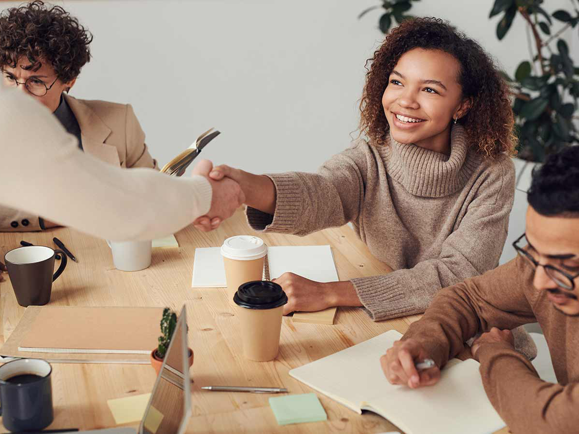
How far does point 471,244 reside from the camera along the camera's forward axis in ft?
5.09

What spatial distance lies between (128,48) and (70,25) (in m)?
1.42

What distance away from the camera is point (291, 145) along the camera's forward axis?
400cm

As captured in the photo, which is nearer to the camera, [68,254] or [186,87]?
[68,254]

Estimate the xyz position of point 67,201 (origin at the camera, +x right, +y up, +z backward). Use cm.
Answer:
(-28, 2, -83)

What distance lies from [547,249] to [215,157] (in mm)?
3025

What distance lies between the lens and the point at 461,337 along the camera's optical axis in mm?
1251

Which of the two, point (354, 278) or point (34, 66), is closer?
point (354, 278)

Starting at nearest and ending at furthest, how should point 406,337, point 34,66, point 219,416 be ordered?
point 219,416
point 406,337
point 34,66

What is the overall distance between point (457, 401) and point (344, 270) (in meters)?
0.57

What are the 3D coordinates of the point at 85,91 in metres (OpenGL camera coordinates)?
(-1.08, 0.66, -3.52)

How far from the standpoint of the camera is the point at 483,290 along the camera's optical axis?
132cm

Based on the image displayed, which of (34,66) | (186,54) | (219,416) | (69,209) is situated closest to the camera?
(69,209)

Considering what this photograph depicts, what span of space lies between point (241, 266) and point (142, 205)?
453 mm

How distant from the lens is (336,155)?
176 centimetres

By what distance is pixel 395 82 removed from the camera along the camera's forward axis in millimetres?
1713

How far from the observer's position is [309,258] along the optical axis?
165cm

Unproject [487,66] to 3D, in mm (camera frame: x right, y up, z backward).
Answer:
(497, 379, -1709)

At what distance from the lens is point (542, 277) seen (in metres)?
1.04

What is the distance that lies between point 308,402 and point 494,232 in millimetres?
747

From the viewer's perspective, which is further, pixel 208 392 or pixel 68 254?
pixel 68 254

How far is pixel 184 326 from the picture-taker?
95cm

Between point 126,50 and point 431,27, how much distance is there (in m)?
2.25
